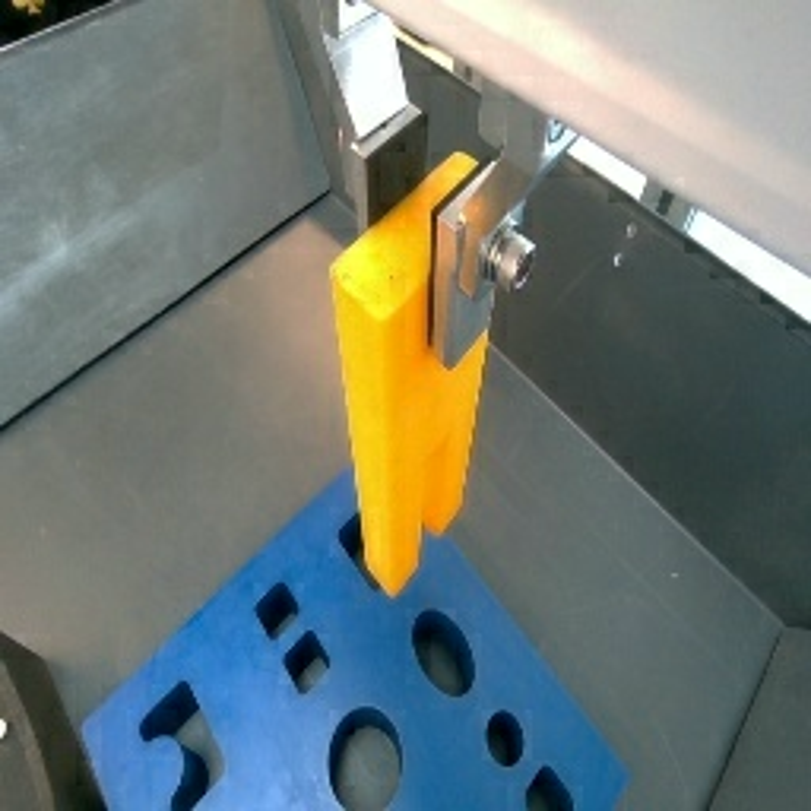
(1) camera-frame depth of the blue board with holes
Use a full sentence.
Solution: Along the camera's viewing axis, the blue board with holes is 29.6 cm out.
